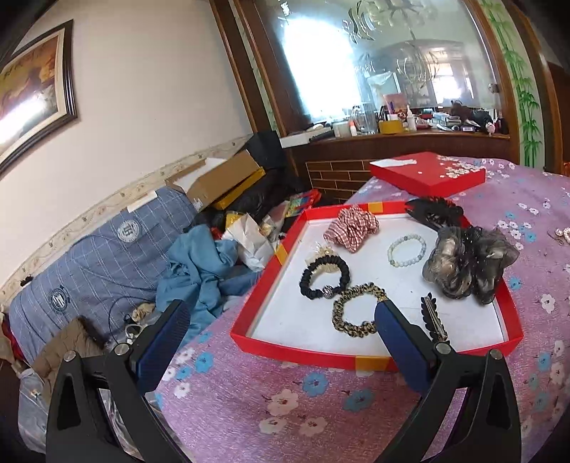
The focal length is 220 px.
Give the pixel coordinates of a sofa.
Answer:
(88, 255)

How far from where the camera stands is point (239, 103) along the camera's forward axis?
4.783 feet

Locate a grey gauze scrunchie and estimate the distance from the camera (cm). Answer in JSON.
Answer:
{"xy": [466, 263], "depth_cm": 15.2}

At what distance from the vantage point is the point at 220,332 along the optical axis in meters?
0.226

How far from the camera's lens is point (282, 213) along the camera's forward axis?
1103 millimetres

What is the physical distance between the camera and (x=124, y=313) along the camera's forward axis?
2.673ft

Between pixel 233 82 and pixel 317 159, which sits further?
pixel 233 82

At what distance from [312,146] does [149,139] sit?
1.016 metres

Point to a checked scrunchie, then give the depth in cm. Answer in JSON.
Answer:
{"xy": [350, 226], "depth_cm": 28.0}

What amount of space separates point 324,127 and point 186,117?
92.1cm

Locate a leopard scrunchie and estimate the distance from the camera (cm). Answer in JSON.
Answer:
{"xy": [356, 311], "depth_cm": 19.8}

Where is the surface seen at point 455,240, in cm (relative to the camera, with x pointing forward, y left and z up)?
(17.3, -17.7, -0.2)

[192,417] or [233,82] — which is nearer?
[192,417]

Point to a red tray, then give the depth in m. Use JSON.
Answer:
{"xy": [260, 285], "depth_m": 0.241}

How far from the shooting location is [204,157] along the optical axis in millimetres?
1380

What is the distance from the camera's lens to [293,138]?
1.115 m

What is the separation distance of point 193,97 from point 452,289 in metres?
1.679

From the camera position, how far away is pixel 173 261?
0.931m

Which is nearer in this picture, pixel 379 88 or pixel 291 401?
pixel 291 401

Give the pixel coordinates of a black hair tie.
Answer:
(324, 277)

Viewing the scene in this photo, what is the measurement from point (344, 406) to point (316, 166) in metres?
1.163

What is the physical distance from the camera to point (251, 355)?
7.53 inches

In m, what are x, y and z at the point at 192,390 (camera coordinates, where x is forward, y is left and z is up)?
(0.160, 0.087, -0.146)
